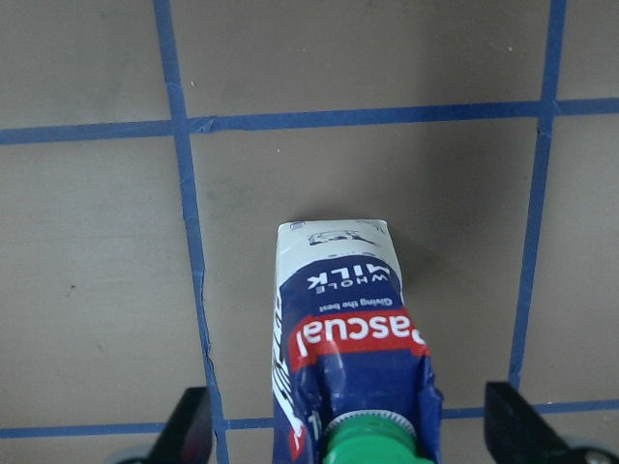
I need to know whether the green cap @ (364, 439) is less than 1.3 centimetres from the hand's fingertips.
No
